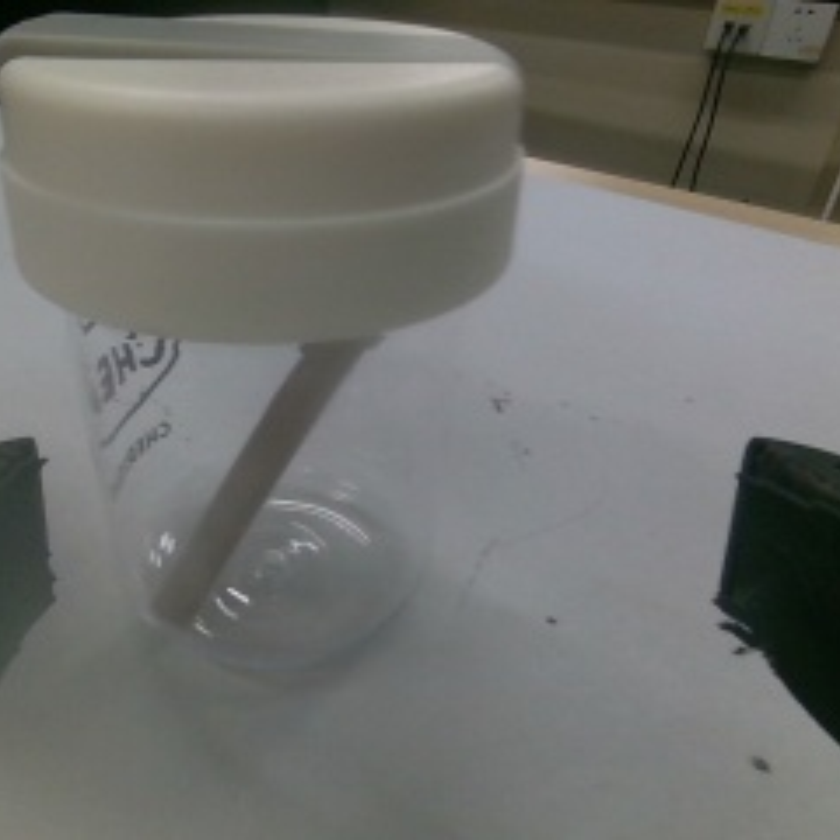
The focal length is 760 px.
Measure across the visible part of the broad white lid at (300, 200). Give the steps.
Real size ≈ 7.2 cm
Edge pixels: (7, 198), (515, 202)
Apparent size = √((515 − 7)² + (202 − 198)²) = 508 px
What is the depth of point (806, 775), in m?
0.148
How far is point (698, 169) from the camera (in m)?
1.370
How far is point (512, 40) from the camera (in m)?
1.424
